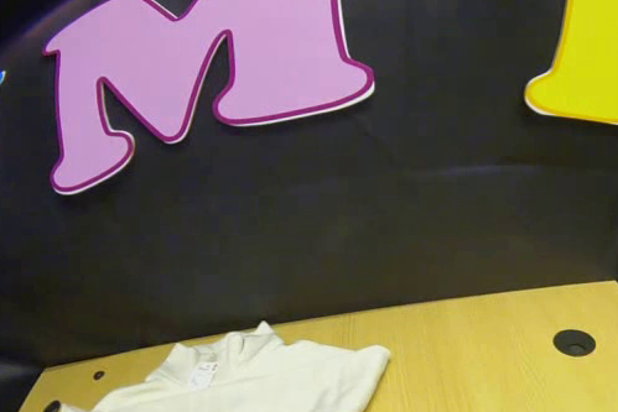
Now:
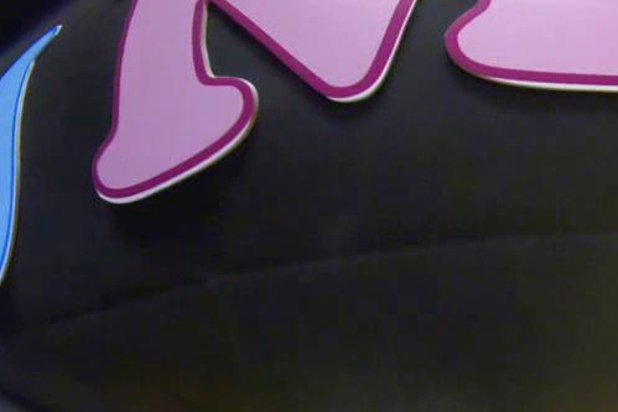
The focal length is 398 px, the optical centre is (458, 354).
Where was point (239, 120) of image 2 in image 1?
[126, 154]
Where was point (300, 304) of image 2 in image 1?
[160, 237]
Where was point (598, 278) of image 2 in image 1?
[303, 210]
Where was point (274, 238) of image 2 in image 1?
[146, 206]
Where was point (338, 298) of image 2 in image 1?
[178, 232]
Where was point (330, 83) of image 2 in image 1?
[164, 134]
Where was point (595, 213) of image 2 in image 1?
[293, 178]
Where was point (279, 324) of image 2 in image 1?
[150, 249]
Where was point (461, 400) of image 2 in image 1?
[249, 283]
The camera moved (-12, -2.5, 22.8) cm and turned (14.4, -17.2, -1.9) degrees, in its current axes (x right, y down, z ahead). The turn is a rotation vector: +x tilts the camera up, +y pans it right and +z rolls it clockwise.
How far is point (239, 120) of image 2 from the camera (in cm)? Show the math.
Same point in image 1: (126, 154)
Lens distortion: too large to triangulate
Estimated depth ~ 14.1 cm
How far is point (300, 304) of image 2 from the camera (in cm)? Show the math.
Same point in image 1: (160, 237)
Lens distortion: too large to triangulate
Estimated depth ~ 23.2 cm
